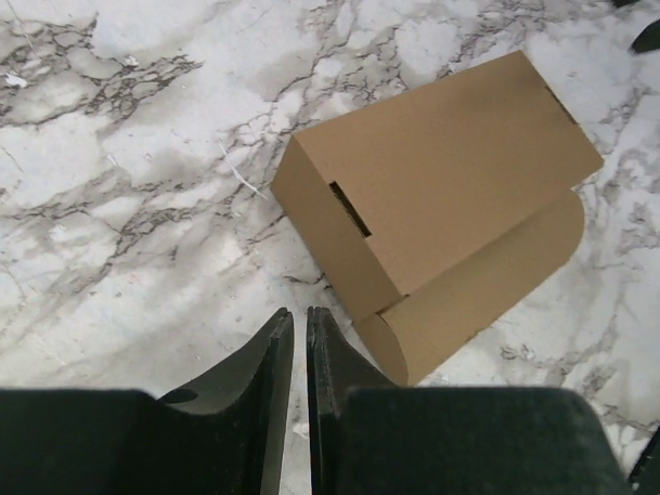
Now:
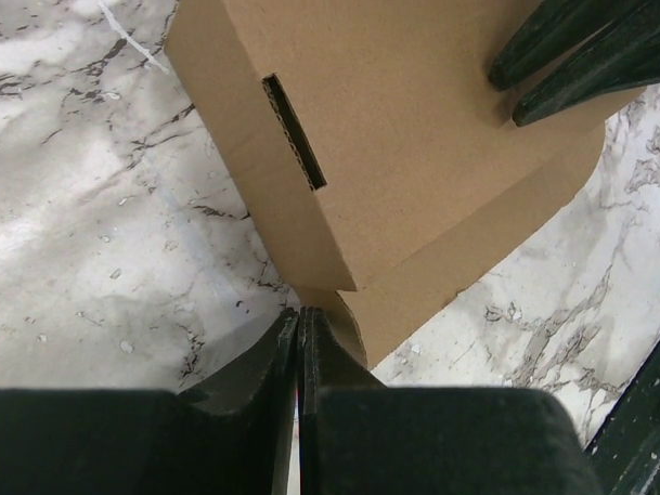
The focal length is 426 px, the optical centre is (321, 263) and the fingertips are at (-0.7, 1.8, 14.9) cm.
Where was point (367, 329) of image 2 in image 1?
[410, 356]
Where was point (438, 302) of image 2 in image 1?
[461, 340]
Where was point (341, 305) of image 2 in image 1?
[387, 330]
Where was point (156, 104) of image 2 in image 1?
[260, 217]
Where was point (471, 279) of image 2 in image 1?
[485, 324]
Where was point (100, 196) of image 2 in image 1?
[230, 272]
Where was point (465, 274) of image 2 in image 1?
[480, 319]
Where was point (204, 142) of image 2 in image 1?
[289, 237]
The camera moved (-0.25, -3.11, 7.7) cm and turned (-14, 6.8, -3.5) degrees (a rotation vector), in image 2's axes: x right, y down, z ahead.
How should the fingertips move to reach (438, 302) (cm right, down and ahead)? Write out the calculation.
Match in image 1: (461, 340)
Lens distortion: small
With the camera's turn undone = (461, 340) rotated by (14, -6.8, 3.5) degrees = (403, 241)
Shift in y = 241 - 302 = -61 px
Pixels from centre = 241 - 263 = -22 px
Depth = (focal length * move down - pixels from centre * move ahead) / shift = (426 * (-3.11) - (-22) * 7.7) / (-61) = (-1324.86 - (-169.4)) / (-61) = -1155.46 / (-61) = 18.9 cm
Right of the camera = (x - centre x) * depth / focal length = (438 - 321) * 18.9 / 426 = 5.2 cm
Down from the camera = (y - centre y) * depth / focal length = (302 - 263) * 18.9 / 426 = 1.7 cm
From the fingertips = (right, down, depth) - fingertips = (5.2, 1.7, 18.9) - (-0.7, 1.8, 14.9) = (5.9, -0.1, 4.0) cm
Between the fingers? no
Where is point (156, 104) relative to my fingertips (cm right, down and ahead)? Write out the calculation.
Match in image 1: (260, 217)
Lens distortion: small
With the camera's turn undone = (260, 217) rotated by (14, -6.8, 3.5) degrees = (208, 98)
Shift in x = 208 - 156 = 52 px
Pixels from centre = 208 - 321 = -113 px
Depth = (focal length * move right - pixels from centre * move ahead) / shift = (426 * (-0.25) - (-113) * 7.7) / 52 = (-106.5 - (-870.1)) / 52 = 763.6 / 52 = 14.7 cm
Right of the camera = (x - centre x) * depth / focal length = (156 - 321) * 14.7 / 426 = -5.7 cm
Down from the camera = (y - centre y) * depth / focal length = (104 - 263) * 14.7 / 426 = -5.5 cm
From the fingertips = (right, down, depth) - fingertips = (-5.7, -5.5, 14.7) - (-0.7, 1.8, 14.9) = (-5.0, -7.3, -0.2) cm
Between the fingers? no
